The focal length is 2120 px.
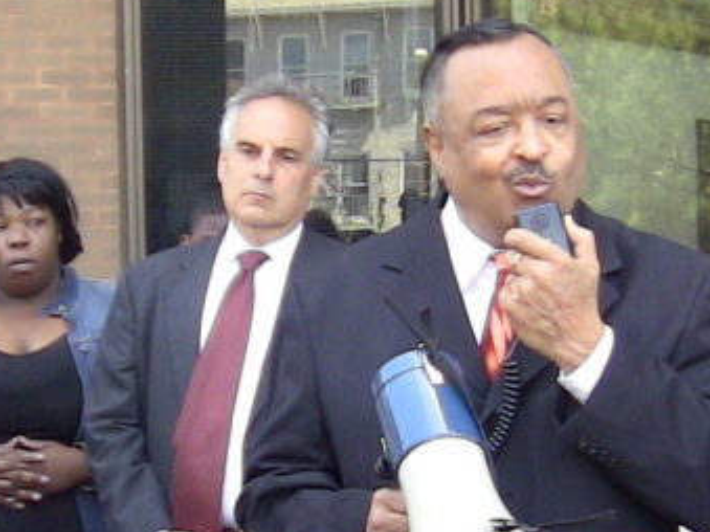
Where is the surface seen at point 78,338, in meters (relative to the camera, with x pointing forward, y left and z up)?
(5.70, 0.74, -0.19)

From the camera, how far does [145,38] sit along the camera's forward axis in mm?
9610

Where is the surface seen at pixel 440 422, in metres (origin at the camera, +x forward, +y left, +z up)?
(2.82, -0.11, -0.21)

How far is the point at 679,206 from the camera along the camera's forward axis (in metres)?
9.78

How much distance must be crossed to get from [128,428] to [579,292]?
2.57 meters

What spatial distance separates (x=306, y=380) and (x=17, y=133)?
619cm

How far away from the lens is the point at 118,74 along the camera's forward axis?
9.48m

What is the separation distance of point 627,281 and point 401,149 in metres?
6.59

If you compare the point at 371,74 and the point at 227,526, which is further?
the point at 371,74

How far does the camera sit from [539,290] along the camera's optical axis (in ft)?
9.43

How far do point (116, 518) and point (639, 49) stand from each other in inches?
210

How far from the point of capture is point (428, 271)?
10.7 feet

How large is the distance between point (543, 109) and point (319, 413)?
0.59m

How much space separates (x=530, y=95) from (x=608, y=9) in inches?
267

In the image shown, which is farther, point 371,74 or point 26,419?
point 371,74

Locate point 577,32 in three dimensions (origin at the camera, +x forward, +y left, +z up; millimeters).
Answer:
(9865, -1033, 1086)

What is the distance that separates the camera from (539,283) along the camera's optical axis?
2871 mm

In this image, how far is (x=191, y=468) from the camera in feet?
16.5

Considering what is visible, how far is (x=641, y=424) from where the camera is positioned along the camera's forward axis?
9.49 ft

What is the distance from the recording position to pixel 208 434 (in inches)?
198
